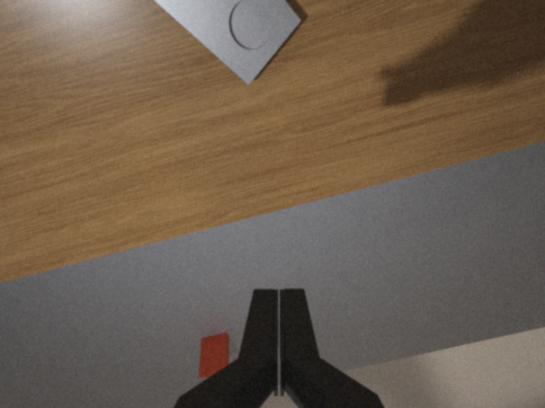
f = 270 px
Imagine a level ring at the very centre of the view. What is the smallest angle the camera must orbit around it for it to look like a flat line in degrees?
47 deg
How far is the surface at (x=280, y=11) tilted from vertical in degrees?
90 deg
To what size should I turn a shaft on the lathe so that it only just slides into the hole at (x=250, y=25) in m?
0.03 m
